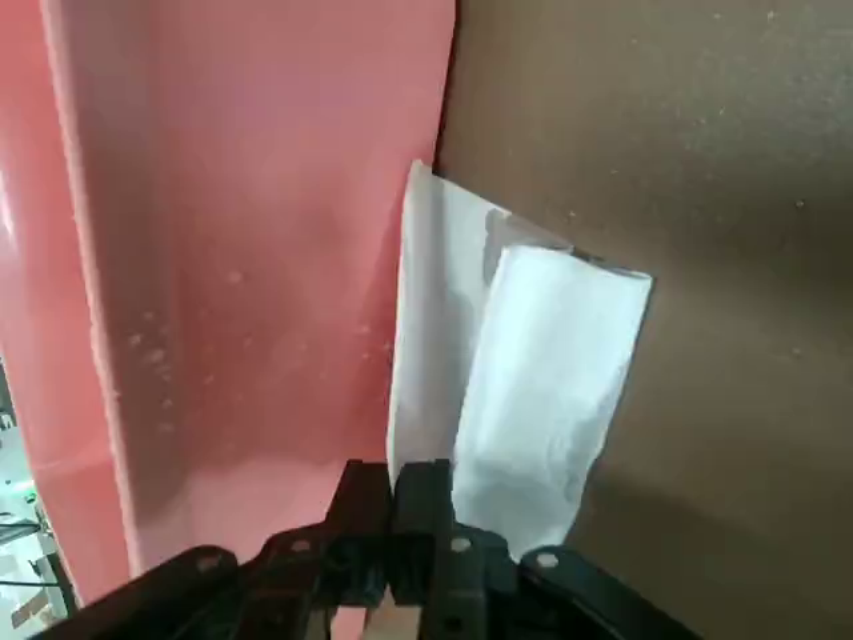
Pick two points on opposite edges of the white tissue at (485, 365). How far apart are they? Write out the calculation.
Real size ≈ 6.8 cm
Edge pixels: (396, 334), (612, 410)
Size in the image = √((612 − 396)² + (410 − 334)²) = 229 px
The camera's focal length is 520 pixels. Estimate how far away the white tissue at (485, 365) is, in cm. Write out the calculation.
Depth = focal length × real size / size in the image = 520 × 6.8 / 229 = 15.4 cm
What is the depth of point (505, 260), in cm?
14.5
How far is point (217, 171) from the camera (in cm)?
10.5
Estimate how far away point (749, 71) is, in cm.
10.1
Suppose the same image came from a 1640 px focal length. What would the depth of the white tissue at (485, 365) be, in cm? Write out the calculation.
Depth = focal length × real size / size in the image = 1640 × 6.8 / 229 = 48.7 cm
